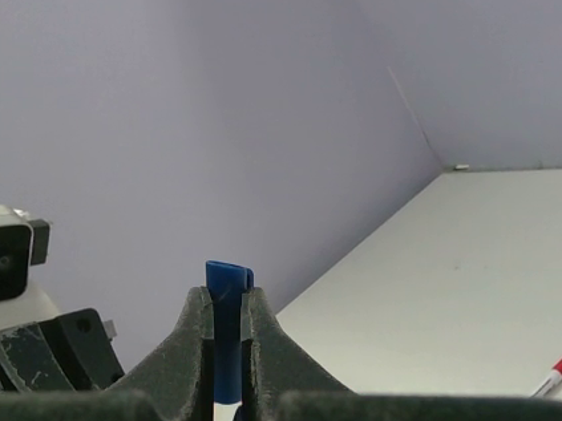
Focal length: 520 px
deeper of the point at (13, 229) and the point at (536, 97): the point at (536, 97)
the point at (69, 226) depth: 72 cm
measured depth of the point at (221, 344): 12 cm
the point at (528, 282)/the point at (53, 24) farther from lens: the point at (53, 24)
